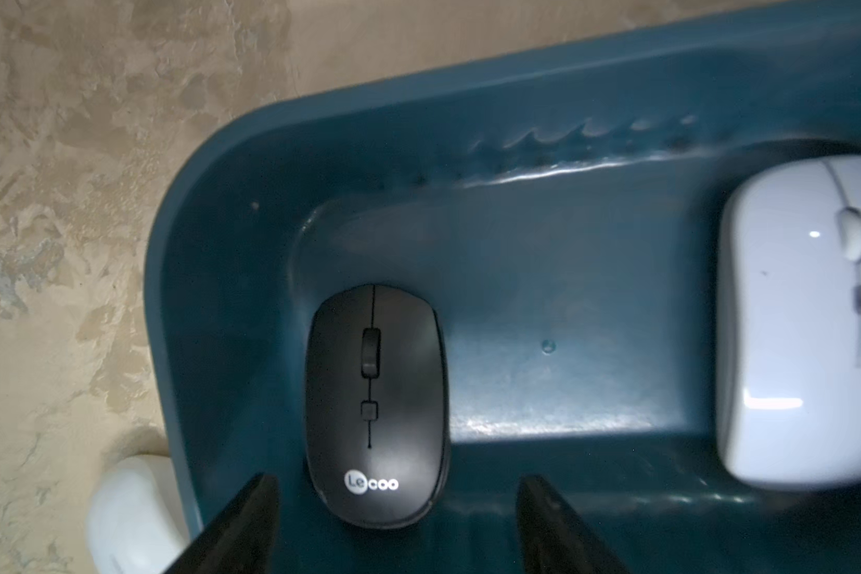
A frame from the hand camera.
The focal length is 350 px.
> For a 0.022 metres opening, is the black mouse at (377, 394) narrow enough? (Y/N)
N.
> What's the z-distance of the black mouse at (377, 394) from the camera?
Roughly 0.126 metres.
